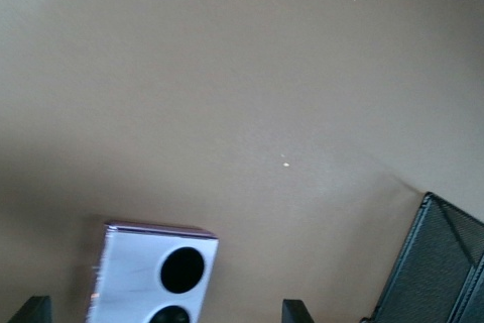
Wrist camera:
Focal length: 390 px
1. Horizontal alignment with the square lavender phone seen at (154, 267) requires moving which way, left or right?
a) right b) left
b
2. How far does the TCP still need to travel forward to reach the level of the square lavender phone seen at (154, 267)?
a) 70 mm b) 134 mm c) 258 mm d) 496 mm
a
